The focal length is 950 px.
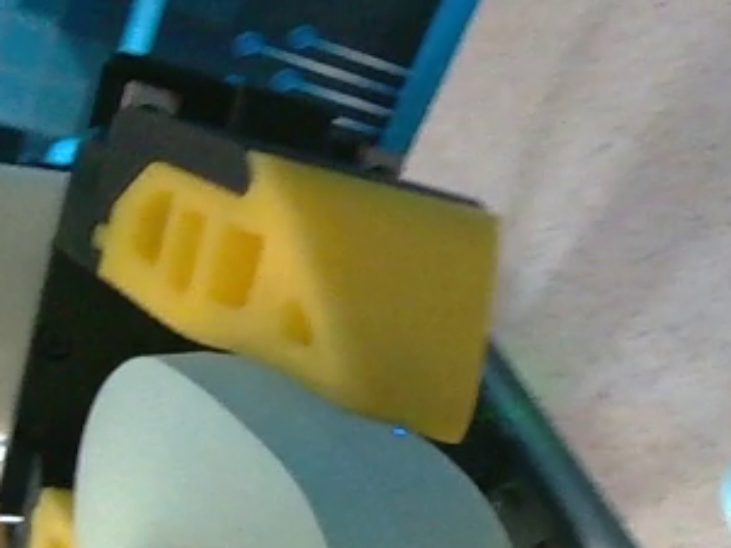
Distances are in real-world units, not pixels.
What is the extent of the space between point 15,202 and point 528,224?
435mm

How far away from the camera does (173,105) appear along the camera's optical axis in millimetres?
168

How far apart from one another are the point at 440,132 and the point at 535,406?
0.804 feet

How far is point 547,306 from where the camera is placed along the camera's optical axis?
0.541 m

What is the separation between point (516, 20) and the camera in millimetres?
634

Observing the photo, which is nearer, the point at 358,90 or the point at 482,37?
the point at 482,37

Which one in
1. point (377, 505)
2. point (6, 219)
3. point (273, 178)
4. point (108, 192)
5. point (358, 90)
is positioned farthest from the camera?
point (358, 90)

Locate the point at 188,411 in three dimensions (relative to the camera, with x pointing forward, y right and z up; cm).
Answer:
(9.4, -1.7, -1.3)

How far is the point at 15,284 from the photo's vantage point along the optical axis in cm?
17.2

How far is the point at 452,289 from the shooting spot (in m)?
0.112

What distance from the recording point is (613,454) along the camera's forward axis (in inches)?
18.46

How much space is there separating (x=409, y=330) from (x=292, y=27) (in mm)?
667

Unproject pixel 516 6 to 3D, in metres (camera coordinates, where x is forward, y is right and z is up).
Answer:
(0.639, 0.102, 0.181)

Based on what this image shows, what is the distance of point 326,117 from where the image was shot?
17.7 cm

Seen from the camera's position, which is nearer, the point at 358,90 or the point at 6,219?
the point at 6,219

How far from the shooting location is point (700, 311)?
1.438 ft

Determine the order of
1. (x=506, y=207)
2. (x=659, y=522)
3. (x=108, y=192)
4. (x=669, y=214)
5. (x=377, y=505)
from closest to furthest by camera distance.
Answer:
1. (x=377, y=505)
2. (x=108, y=192)
3. (x=659, y=522)
4. (x=669, y=214)
5. (x=506, y=207)

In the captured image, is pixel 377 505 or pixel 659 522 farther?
pixel 659 522

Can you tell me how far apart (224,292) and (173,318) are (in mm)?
11

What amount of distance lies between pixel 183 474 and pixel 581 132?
487 mm

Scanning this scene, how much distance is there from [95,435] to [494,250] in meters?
0.053

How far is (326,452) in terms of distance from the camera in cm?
8.5

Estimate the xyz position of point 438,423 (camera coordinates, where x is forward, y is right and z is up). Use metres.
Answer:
(0.102, 0.008, -0.016)
